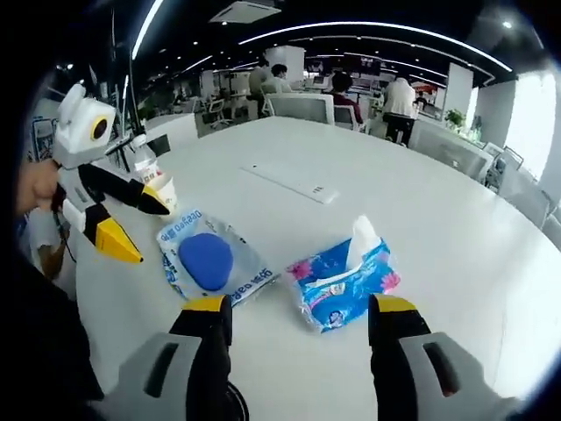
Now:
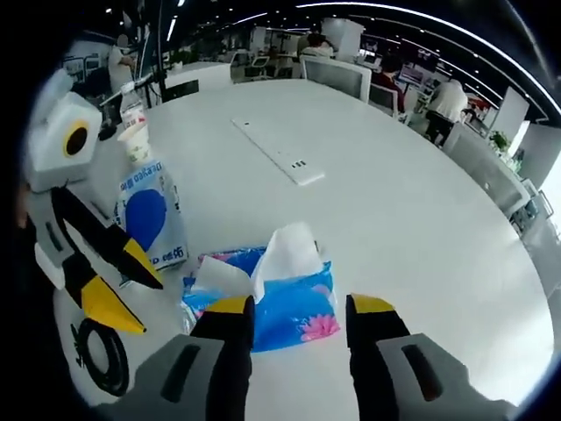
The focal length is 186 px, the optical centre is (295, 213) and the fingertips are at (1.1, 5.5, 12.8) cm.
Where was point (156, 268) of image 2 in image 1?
[253, 291]
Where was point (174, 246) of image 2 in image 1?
[258, 270]
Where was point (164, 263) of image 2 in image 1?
[259, 284]
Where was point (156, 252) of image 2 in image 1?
[240, 281]
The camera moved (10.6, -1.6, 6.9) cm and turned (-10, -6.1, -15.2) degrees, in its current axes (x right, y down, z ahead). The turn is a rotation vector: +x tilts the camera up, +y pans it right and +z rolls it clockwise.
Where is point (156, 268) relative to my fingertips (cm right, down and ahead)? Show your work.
In image 1: (253, 291)
Lens distortion: too large to triangulate
Depth ≈ 16.4 cm
Right of the camera ≈ -16.2 cm
Down from the camera ≈ 6.4 cm
Offset = (right, down, depth) - fingertips = (-16.2, 6.4, 16.4) - (1.1, 5.5, 12.8) = (-17.3, 0.9, 3.6) cm
If I closed now, would that point be between the fingertips? no
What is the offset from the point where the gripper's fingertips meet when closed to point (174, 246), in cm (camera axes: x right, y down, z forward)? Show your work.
In image 1: (258, 270)
Lens distortion: too large to triangulate
Depth ≈ 18.7 cm
Right of the camera ≈ -14.5 cm
Down from the camera ≈ 4.0 cm
Offset = (right, down, depth) - fingertips = (-14.5, 4.0, 18.7) - (1.1, 5.5, 12.8) = (-15.6, -1.5, 5.9) cm
If I closed now, would that point be between the fingertips? no
